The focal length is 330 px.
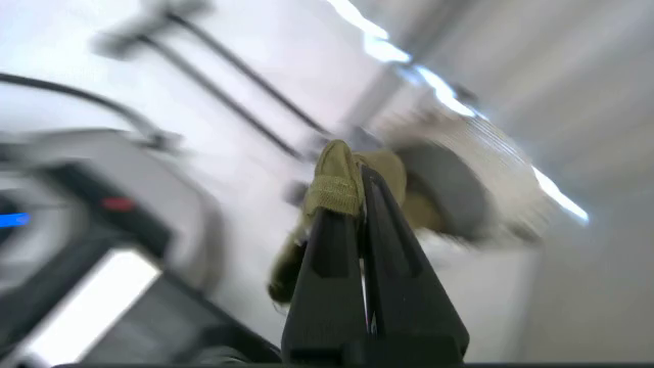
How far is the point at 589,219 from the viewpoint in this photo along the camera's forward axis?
4.063 feet

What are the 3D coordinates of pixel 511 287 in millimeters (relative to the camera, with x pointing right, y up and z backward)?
(676, -375, -1198)

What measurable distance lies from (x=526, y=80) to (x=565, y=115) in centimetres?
19.5

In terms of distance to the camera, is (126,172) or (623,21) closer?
(126,172)

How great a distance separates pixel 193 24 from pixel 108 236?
1.00 m

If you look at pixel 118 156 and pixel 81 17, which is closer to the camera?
pixel 118 156

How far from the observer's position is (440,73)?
1422 millimetres

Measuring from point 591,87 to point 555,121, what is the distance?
0.560 ft

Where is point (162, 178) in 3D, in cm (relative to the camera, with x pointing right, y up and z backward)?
(-34.1, 1.3, -69.5)

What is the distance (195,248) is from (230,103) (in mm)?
592

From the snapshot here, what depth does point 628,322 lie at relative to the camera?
0.90 meters

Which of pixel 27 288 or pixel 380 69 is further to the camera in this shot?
pixel 380 69

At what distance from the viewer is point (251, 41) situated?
1.23m

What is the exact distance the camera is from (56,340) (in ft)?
1.21

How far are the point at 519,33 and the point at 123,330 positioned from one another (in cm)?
136.5

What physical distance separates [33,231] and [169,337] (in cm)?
20.8

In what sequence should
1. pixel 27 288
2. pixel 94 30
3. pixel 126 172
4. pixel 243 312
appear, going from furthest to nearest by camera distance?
pixel 94 30 > pixel 243 312 > pixel 126 172 > pixel 27 288

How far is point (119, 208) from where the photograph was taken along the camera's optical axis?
24.81 inches

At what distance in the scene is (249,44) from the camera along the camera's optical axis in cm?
121.9

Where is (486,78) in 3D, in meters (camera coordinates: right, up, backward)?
(0.642, 0.422, -1.312)

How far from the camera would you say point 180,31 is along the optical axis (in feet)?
3.71

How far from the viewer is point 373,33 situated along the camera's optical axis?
1436 mm

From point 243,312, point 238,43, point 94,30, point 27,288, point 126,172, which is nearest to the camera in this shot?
point 27,288
